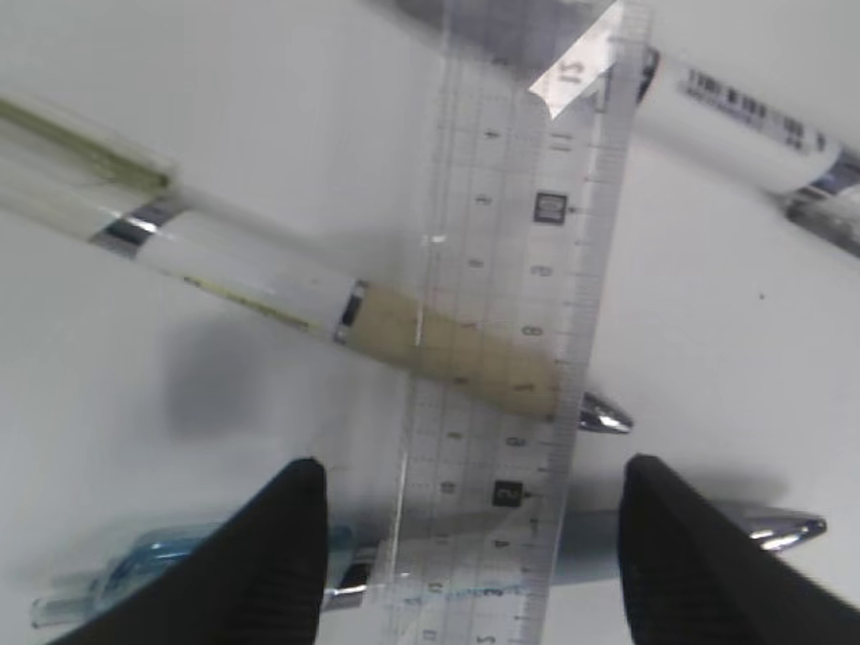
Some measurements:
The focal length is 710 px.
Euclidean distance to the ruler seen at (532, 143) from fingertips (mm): 61
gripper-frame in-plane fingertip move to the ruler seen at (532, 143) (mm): 9 right, then 59 up
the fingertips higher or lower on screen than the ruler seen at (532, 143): lower
